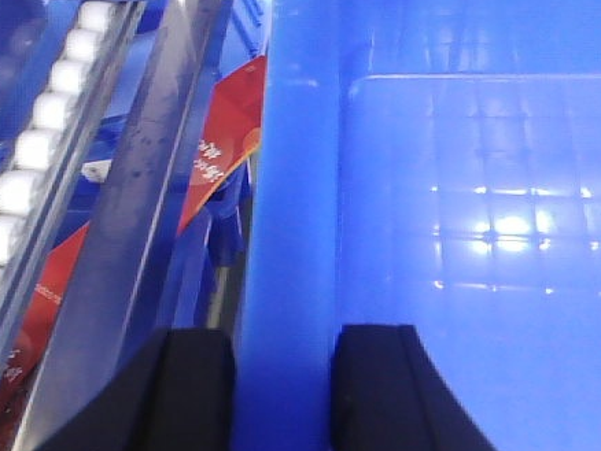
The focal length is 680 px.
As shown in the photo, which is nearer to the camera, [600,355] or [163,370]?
[163,370]

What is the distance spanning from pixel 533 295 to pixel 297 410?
19.5 cm

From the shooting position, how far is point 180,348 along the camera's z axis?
104mm

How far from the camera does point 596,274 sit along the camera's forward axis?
0.931 feet

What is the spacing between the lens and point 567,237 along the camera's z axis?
0.288 metres

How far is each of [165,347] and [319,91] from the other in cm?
7.7

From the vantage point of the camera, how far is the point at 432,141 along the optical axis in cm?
31.8

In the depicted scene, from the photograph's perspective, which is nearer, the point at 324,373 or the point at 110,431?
the point at 110,431

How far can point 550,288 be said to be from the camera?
10.95 inches

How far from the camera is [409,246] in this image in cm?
30.0

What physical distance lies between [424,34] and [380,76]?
4.2cm

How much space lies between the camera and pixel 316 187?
0.460 feet

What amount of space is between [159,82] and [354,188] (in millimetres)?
193

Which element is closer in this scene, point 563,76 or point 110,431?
point 110,431

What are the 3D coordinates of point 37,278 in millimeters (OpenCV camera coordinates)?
(-163, 33, 418)

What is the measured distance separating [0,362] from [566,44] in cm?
33.2

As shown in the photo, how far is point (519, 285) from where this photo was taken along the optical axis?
27.8cm

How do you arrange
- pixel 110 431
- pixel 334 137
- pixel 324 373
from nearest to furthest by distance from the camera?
pixel 110 431 < pixel 324 373 < pixel 334 137

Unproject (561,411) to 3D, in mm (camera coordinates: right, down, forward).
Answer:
(96, 68, 260)

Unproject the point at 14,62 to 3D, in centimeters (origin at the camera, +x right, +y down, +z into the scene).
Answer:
(-19.4, -11.1, 44.6)

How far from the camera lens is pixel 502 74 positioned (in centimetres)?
32.6

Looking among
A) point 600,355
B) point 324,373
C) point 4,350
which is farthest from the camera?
point 4,350

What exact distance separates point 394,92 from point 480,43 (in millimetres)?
50
